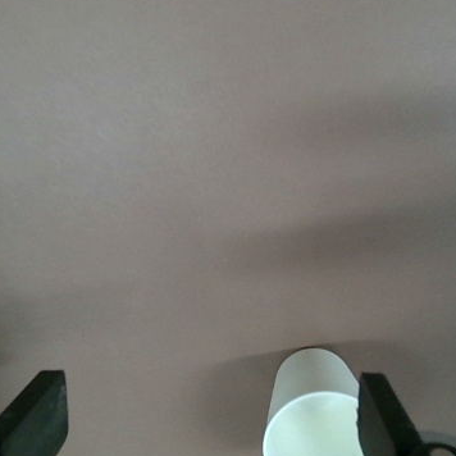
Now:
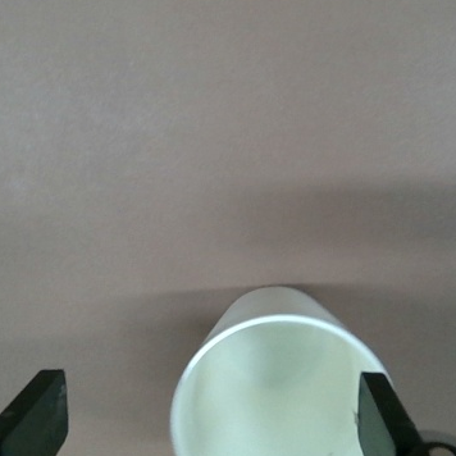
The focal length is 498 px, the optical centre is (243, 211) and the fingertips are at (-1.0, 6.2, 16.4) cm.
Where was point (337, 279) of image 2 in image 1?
[359, 335]
